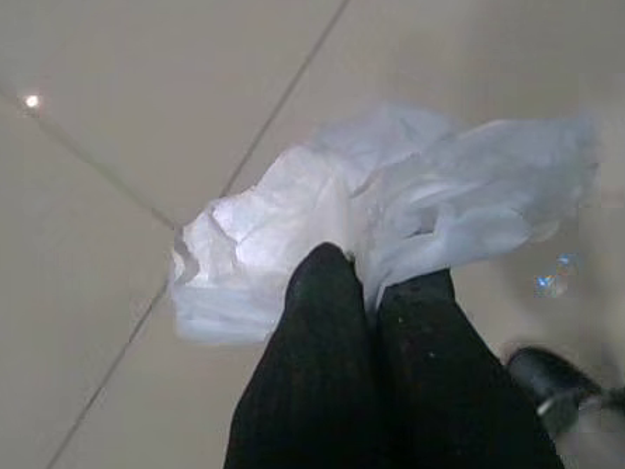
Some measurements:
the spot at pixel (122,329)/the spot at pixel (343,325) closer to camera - The spot at pixel (343,325)
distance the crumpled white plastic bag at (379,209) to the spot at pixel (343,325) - 28 millimeters
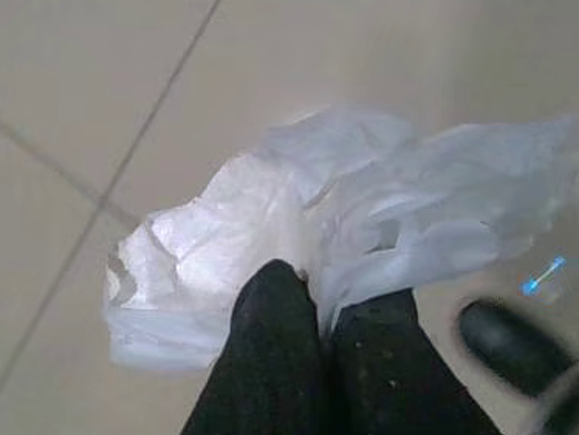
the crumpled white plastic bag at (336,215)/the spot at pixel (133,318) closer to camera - The crumpled white plastic bag at (336,215)
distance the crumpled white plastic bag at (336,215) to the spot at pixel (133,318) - 56 millimeters
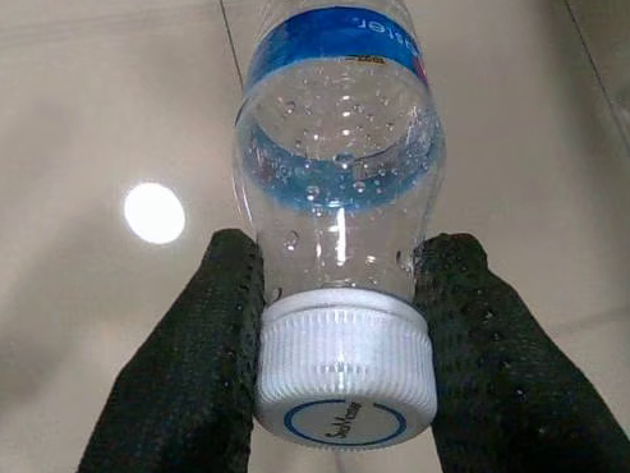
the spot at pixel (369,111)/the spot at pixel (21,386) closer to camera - The spot at pixel (369,111)
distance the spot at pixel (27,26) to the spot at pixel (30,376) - 458 millimeters
